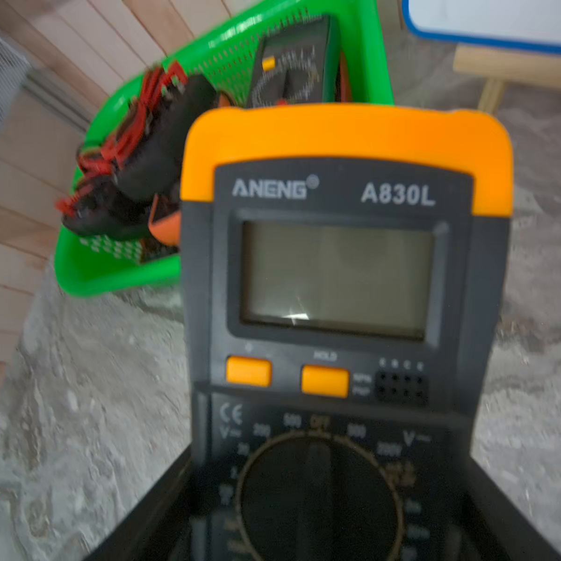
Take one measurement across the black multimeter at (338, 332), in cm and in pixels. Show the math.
Actual size: about 6.5 cm
Edges: (186, 332), (493, 332)
Apparent size = 493 - 186 = 307 px
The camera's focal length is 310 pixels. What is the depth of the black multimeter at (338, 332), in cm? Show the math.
Distance = focal length * actual size / apparent size = 310 * 6.5 / 307 = 6.6 cm
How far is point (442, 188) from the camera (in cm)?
6.1
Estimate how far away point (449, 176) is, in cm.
6.1
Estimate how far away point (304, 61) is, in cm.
27.8
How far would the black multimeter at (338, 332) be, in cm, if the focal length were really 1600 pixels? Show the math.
Distance = focal length * actual size / apparent size = 1600 * 6.5 / 307 = 33.9 cm
